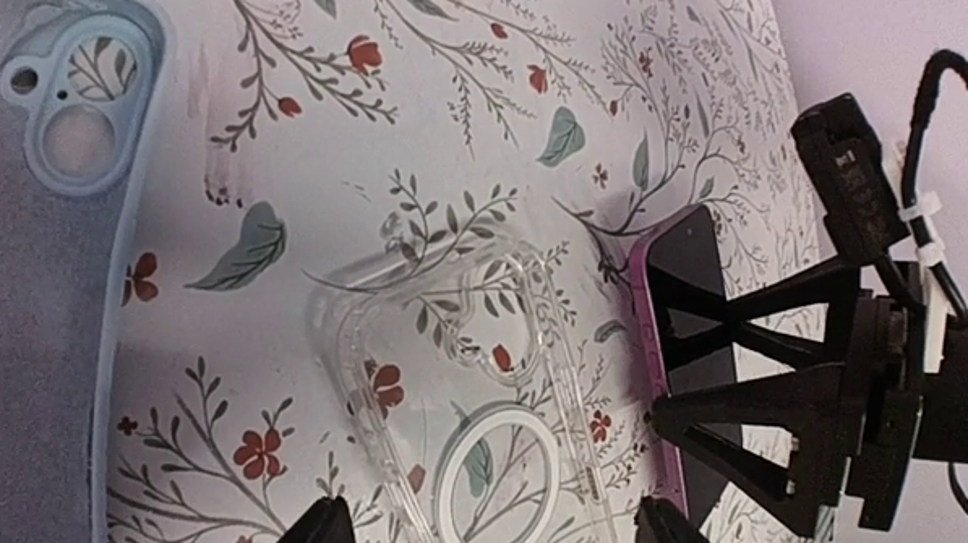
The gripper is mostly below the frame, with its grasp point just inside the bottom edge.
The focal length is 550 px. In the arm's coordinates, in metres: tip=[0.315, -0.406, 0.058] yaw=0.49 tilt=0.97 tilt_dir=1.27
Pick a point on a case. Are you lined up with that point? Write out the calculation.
Case: pixel (443, 352)
Where the gripper would land, going straight down: (345, 475)
Offset right in the image ≈ 0.032 m
Offset up in the image ≈ 0.032 m
Image right, in the arm's axes = (cos(yaw), sin(yaw)) = (cos(0.49), sin(0.49)) = (0.882, 0.471)
Image up, in the arm's axes = (-sin(yaw), cos(yaw)) = (-0.471, 0.882)
Move = offset right × image right + offset up × image up = 0.032 × (0.882, 0.471) + 0.032 × (-0.471, 0.882) = (0.013, 0.043) m
Target = tip + move = (0.315, -0.406) + (0.013, 0.043) = (0.328, -0.363) m
Distance to move = √(0.013² + 0.043²) = 0.045 m
Lined up (within 0.02 m)? 0.045 ≥ 0.02, so no
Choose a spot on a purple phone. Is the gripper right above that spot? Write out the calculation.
Purple phone: pixel (675, 263)
Where the gripper would land, going straight down: (345, 475)
Offset right in the image ≈ 0.140 m
Offset up in the image ≈ 0.067 m
Image right, in the arm's axes = (cos(yaw), sin(yaw)) = (cos(0.49), sin(0.49)) = (0.882, 0.471)
Image up, in the arm's axes = (-sin(yaw), cos(yaw)) = (-0.471, 0.882)
Move = offset right × image right + offset up × image up = 0.140 × (0.882, 0.471) + 0.067 × (-0.471, 0.882) = (0.092, 0.125) m
Target = tip + move = (0.315, -0.406) + (0.092, 0.125) = (0.407, -0.281) m
Distance to move = √(0.092² + 0.125²) = 0.155 m
Lined up (within 0.02 m)? 0.155 ≥ 0.02, so no
